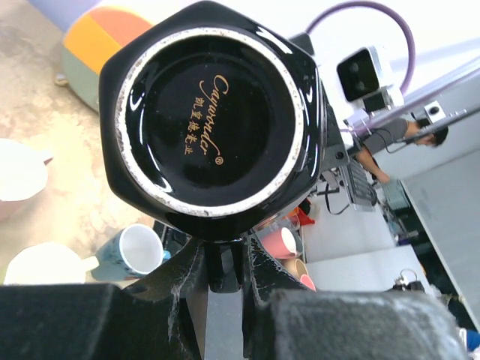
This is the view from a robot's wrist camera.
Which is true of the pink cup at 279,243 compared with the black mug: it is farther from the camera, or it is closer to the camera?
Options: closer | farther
farther
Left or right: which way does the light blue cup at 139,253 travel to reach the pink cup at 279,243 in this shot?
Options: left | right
right
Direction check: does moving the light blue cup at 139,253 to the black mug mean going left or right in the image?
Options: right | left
right
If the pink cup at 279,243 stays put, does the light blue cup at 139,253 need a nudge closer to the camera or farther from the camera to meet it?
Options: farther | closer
farther
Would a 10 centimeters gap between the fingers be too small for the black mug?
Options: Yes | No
No
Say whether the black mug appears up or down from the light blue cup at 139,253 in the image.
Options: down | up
up
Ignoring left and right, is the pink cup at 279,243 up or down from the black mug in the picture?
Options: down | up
down
